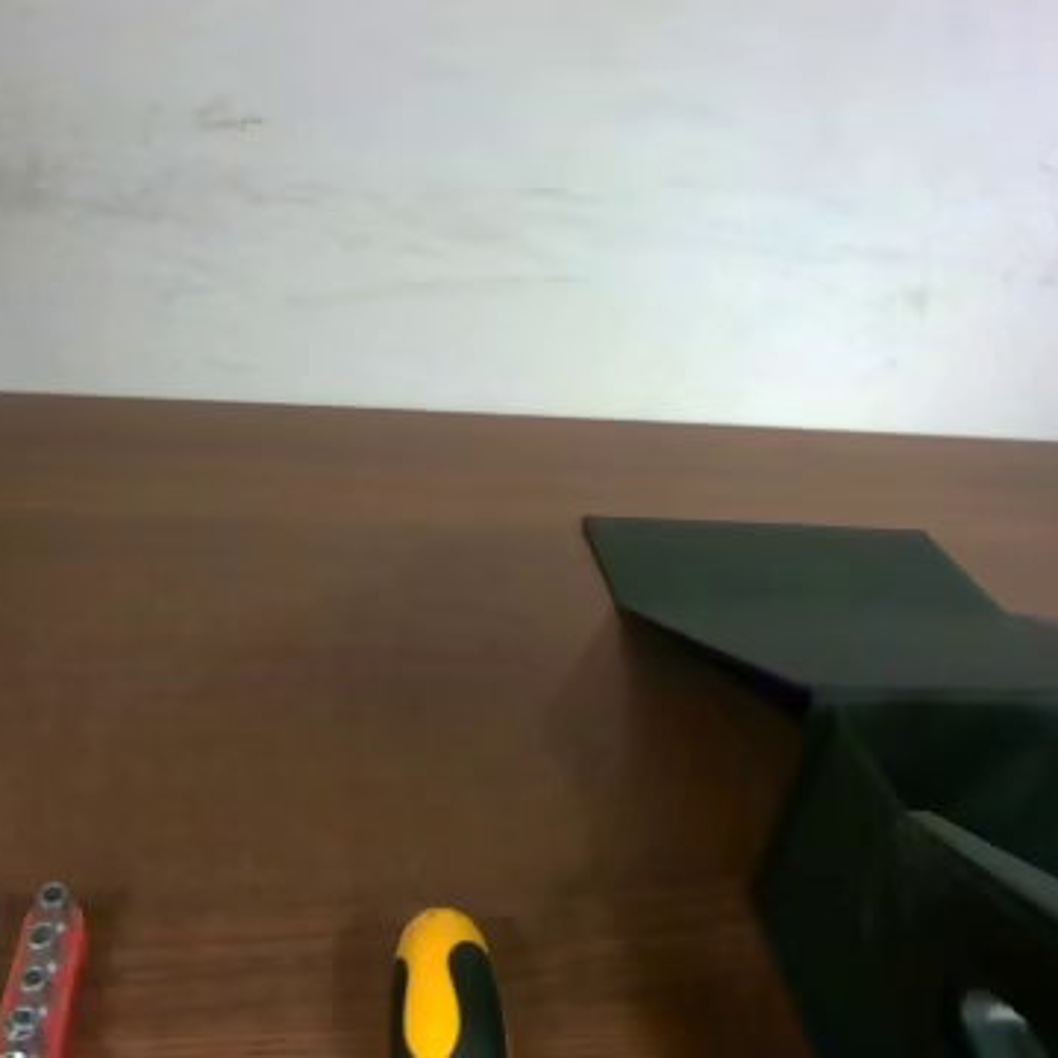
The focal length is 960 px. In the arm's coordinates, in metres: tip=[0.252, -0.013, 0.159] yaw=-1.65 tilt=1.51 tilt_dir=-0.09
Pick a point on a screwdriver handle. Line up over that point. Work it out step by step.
Screwdriver handle: pixel (448, 1012)
Where the gripper would land: below the image
Gap right in the image ≈ 0.020 m
Gap up in the image ≈ 0.079 m
Image right, in the arm's axes = (cos(yaw), sin(yaw)) = (cos(-1.65), sin(-1.65)) = (-0.079, -0.997)
Image up, in the arm's axes = (-sin(yaw), cos(yaw)) = (0.997, -0.079)
Move = gap right · image right + gap up · image up = 0.020 · (-0.079, -0.997) + 0.079 · (0.997, -0.079) = (0.077, -0.026) m
Target = tip + move = (0.252, -0.013) + (0.077, -0.026) = (0.329, -0.039) m
Length of the move = √(0.077² + (-0.026)²) = 0.081 m
Already lined up (within 0.02 m)? 0.081 ≥ 0.02, so no
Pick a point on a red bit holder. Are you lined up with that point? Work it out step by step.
Red bit holder: pixel (45, 974)
Where the gripper would land: below the image
Gap right in the image ≈ -0.085 m
Gap up in the image ≈ 0.093 m
Image right, in the arm's axes = (cos(yaw), sin(yaw)) = (cos(-1.65), sin(-1.65)) = (-0.079, -0.997)
Image up, in the arm's axes = (-sin(yaw), cos(yaw)) = (0.997, -0.079)
Move = gap right · image right + gap up · image up = -0.085 · (-0.079, -0.997) + 0.093 · (0.997, -0.079) = (0.099, 0.077) m
Target = tip + move = (0.252, -0.013) + (0.099, 0.077) = (0.351, 0.064) m
Length of the move = √(0.099² + 0.077²) = 0.125 m
Lined up (within 0.02 m)? 0.125 ≥ 0.02, so no
